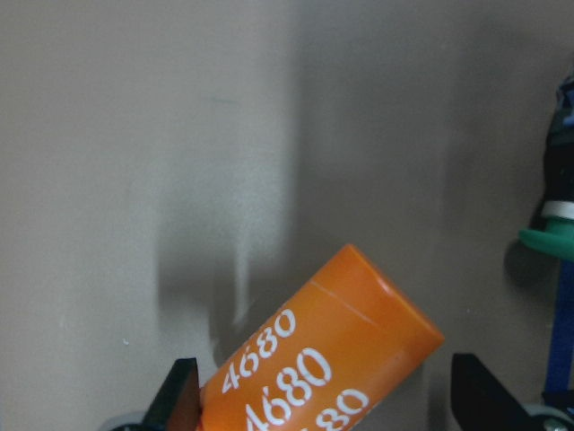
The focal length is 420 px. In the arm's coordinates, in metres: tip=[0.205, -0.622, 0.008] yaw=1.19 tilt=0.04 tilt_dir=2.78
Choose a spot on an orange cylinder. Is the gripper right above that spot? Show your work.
Orange cylinder: pixel (347, 338)
Going straight down, the gripper lands at: (321, 366)
Offset right in the picture ≈ 0.005 m
Offset up in the picture ≈ 0.026 m
Picture right, in the arm's axes = (cos(yaw), sin(yaw)) = (cos(1.19), sin(1.19)) = (0.372, 0.928)
Picture up, in the arm's axes = (-sin(yaw), cos(yaw)) = (-0.928, 0.372)
Move = offset right × picture right + offset up × picture up = 0.005 × (0.372, 0.928) + 0.026 × (-0.928, 0.372) = (-0.022, 0.014) m
Goal = tip + move = (0.205, -0.622) + (-0.022, 0.014) = (0.183, -0.608) m
Length of the move = √((-0.022)² + 0.014²) = 0.026 m
Lined up (within 0.02 m)? 0.026 ≥ 0.02, so no
